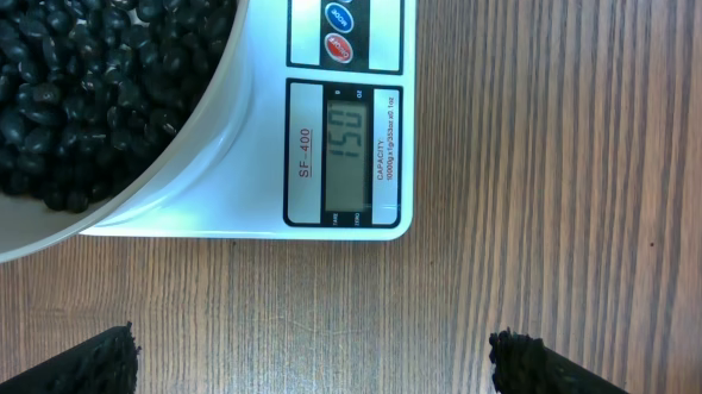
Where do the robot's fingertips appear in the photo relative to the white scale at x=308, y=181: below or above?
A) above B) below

B

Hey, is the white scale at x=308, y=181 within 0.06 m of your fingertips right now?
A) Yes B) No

B

